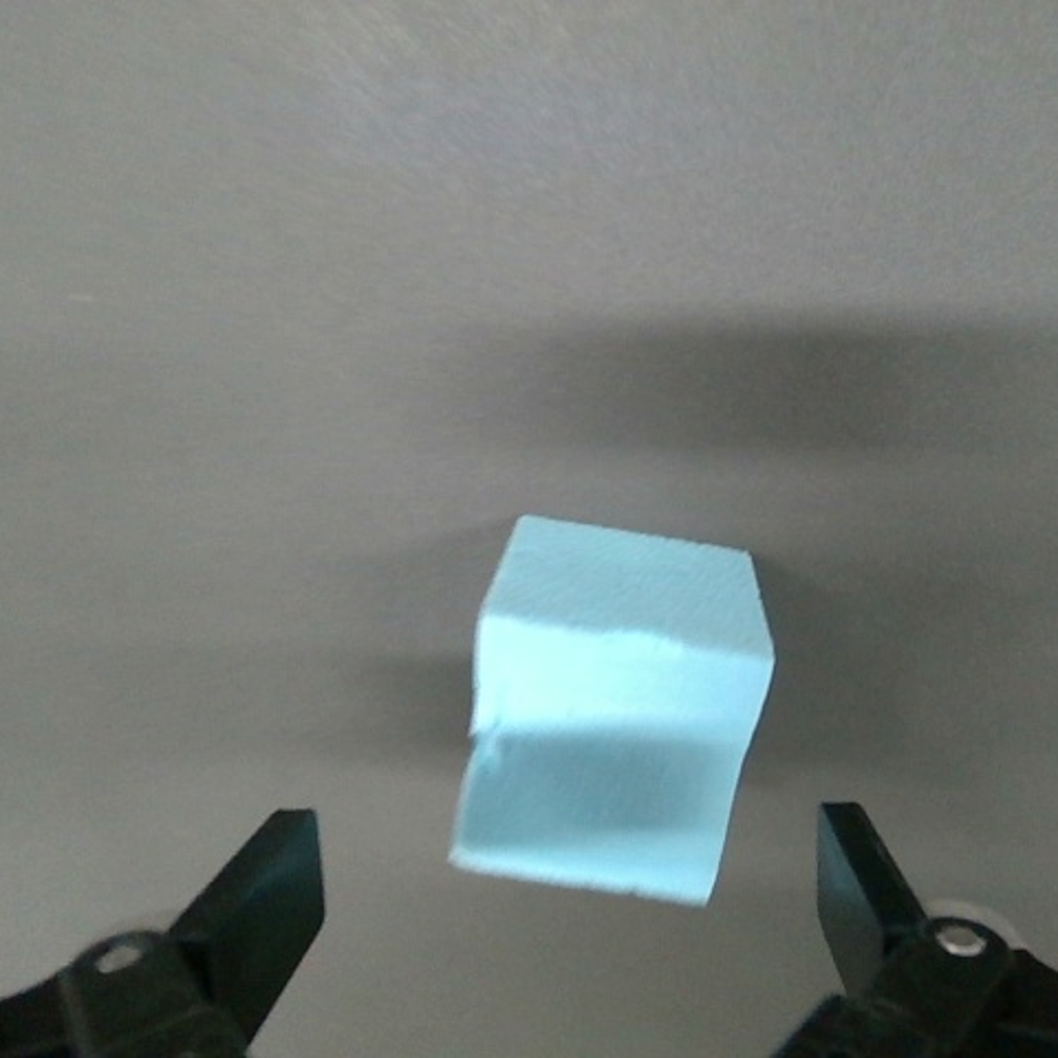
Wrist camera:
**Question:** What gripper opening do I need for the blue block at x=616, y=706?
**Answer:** 0.052 m

